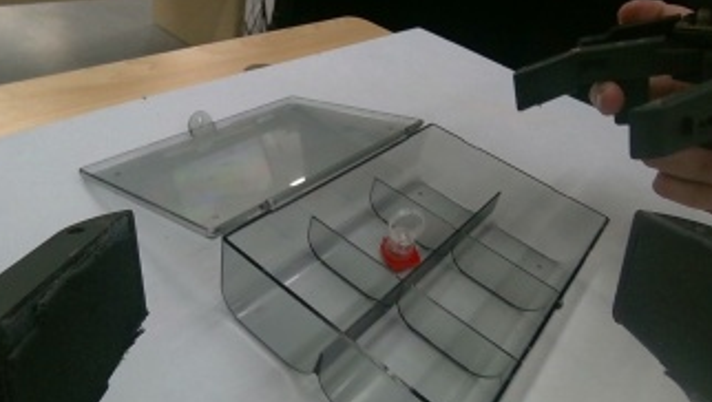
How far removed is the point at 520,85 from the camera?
0.29m

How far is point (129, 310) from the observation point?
77 millimetres

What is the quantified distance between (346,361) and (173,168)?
0.18 metres

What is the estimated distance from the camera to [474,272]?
0.28 metres

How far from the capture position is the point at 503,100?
1.644 ft

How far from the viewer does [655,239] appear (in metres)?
0.07

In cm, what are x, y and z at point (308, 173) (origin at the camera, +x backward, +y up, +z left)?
(-31.9, 1.8, 3.2)

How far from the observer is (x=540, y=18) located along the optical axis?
0.98 m

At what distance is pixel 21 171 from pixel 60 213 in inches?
1.80

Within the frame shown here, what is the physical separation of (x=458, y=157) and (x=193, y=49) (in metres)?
0.32

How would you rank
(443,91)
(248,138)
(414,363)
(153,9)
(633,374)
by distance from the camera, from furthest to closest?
(153,9)
(443,91)
(248,138)
(633,374)
(414,363)

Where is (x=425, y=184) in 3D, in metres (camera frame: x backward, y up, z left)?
(-0.346, 0.012, -0.049)

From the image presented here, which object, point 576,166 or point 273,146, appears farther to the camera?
point 576,166

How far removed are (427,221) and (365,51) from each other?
1.001 feet

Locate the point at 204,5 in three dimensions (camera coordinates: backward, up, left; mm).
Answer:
(-1892, 775, 602)

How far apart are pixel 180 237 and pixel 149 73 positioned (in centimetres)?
24.3

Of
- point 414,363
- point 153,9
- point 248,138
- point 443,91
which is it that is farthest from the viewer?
point 153,9

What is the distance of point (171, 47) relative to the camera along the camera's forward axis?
198.5 cm

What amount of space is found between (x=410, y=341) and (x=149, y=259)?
137 mm

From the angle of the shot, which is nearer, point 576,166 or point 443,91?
point 576,166

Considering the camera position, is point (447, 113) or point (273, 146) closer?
point (273, 146)

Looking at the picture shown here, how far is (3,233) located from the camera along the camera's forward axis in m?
0.23

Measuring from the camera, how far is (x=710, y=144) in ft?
0.88
